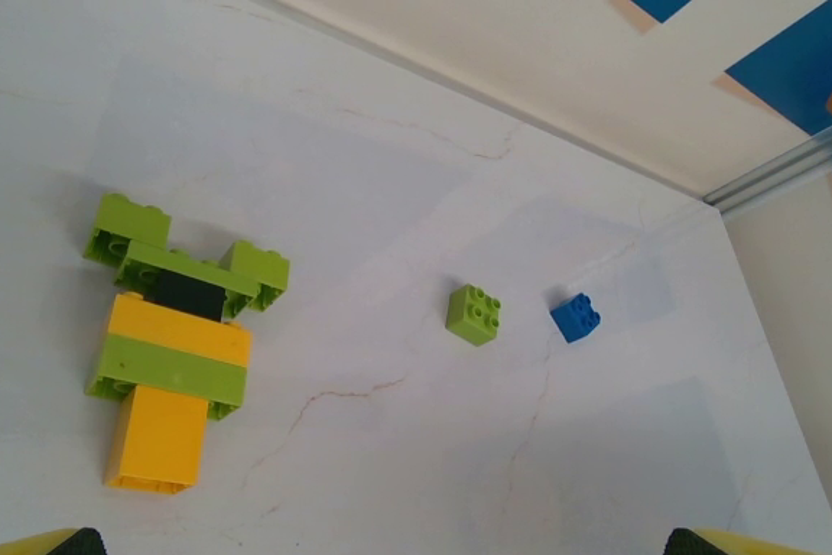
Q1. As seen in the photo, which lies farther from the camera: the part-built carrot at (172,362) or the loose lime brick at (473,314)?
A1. loose lime brick

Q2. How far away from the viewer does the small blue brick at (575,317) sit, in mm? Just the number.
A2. 468

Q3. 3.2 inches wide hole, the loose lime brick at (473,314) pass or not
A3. Yes

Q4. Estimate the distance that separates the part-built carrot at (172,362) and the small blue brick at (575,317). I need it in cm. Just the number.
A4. 33.8

